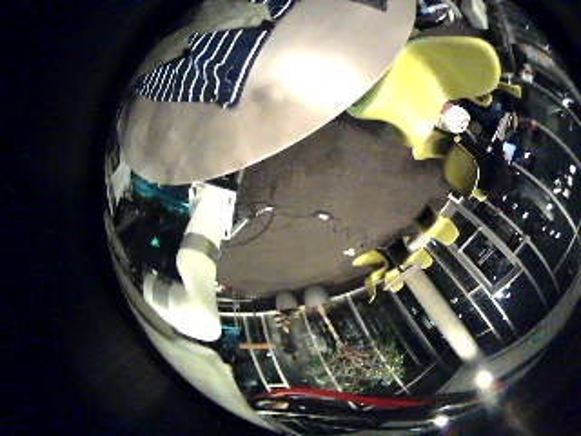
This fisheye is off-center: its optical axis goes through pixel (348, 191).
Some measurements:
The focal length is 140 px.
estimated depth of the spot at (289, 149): 36 in.
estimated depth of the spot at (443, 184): 88 in.
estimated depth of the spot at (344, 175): 49 in.
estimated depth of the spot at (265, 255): 56 in.
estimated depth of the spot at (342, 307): 140 in.
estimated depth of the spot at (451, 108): 39 in.
